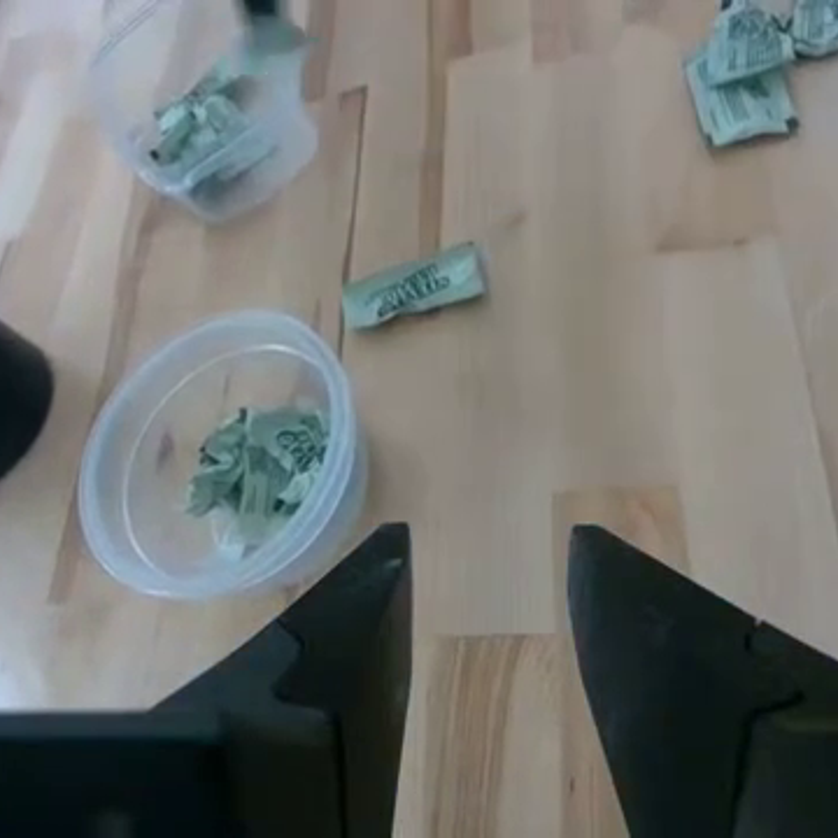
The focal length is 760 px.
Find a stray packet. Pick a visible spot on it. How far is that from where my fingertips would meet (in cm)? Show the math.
Where the fingertips would meet: pixel (492, 557), depth ≈ 11.0 cm
Stray packet: pixel (415, 285), depth ≈ 31.8 cm
Forward = object depth - fingertip depth = 31.8 - 11.0 = 20.8 cm
Right of the fingertips ≈ -1.3 cm
Down from the fingertips ≈ -7.8 cm
Distance = √(forward² + right² + down²) = √(20.8² + (-1.3)² + (-7.8)²) = 22.3 cm
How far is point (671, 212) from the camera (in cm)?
29.4
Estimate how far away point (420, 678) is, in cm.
25.2
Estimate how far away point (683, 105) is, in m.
0.31
